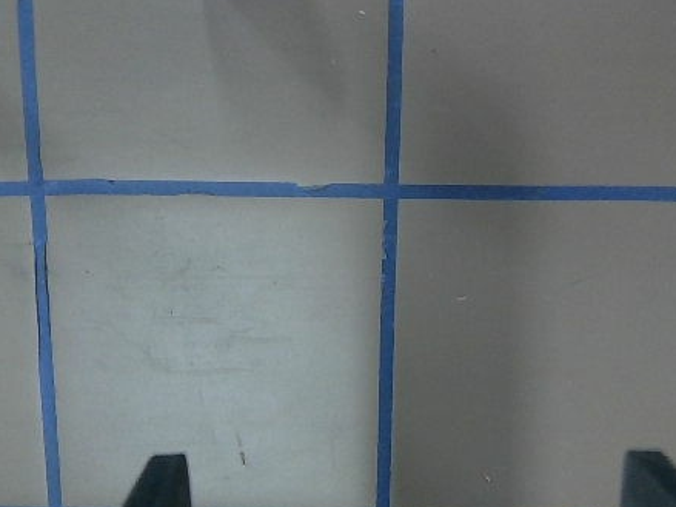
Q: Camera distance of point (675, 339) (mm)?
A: Roughly 500 millimeters
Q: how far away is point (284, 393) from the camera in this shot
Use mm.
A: Roughly 509 millimeters
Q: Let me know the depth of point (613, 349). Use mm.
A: Roughly 502 millimeters
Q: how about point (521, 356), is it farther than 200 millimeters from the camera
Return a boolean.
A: True
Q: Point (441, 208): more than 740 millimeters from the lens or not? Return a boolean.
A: False
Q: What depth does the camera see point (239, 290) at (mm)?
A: Roughly 501 millimeters
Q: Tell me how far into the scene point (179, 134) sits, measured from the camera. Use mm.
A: Roughly 489 millimeters
